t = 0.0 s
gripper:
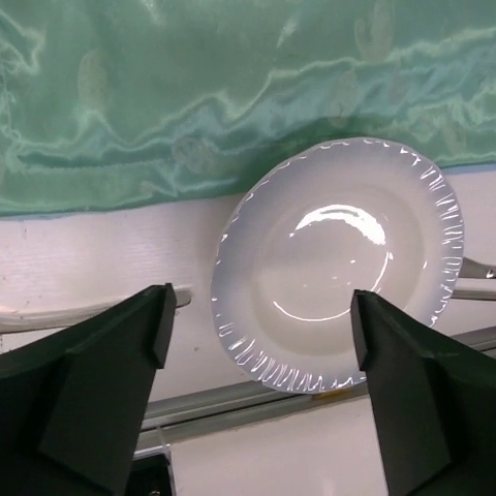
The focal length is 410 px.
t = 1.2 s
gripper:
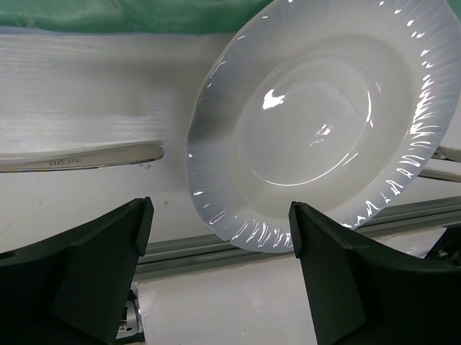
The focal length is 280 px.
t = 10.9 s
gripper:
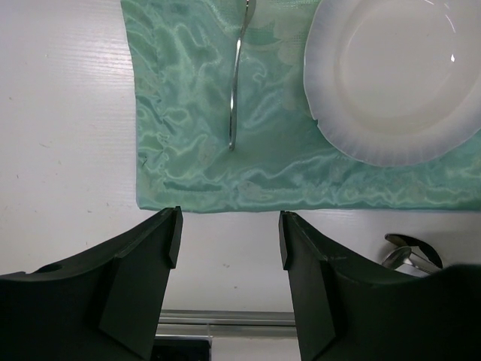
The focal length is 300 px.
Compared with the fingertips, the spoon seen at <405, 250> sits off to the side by 226 millimetres to the right.
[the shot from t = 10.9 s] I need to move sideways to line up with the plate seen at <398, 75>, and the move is 167 millimetres to the right.
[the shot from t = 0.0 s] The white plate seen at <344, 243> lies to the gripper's right.
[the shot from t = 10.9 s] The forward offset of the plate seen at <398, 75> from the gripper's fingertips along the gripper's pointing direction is 196 millimetres.
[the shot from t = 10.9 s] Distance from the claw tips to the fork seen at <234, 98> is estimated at 192 millimetres.
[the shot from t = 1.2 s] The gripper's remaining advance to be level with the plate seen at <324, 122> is 96 millimetres.
